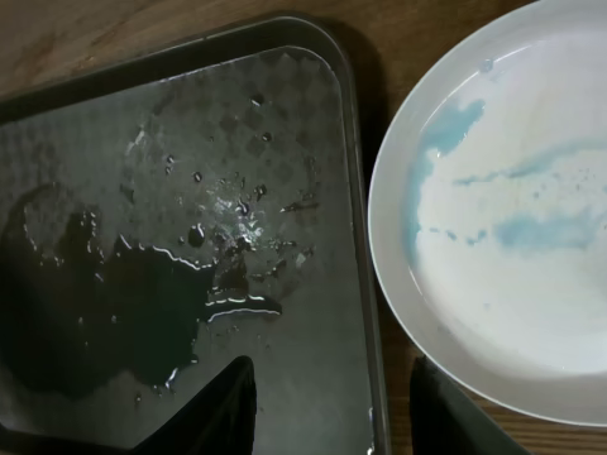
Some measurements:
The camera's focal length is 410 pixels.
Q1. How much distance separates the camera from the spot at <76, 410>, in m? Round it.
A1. Roughly 0.35 metres

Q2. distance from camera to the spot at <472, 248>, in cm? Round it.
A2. Roughly 21 centimetres

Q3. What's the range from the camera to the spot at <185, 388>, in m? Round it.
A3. Roughly 0.30 metres

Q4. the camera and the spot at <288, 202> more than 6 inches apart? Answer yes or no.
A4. Yes

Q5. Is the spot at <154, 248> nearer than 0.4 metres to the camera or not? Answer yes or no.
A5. Yes

